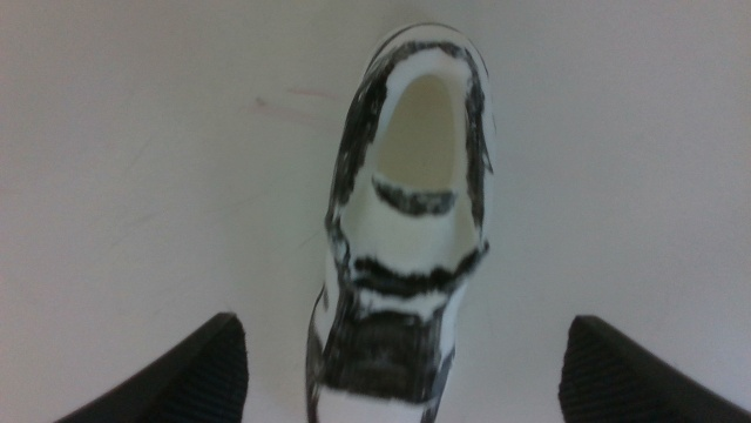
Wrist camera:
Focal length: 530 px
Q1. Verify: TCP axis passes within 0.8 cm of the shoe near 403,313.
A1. no

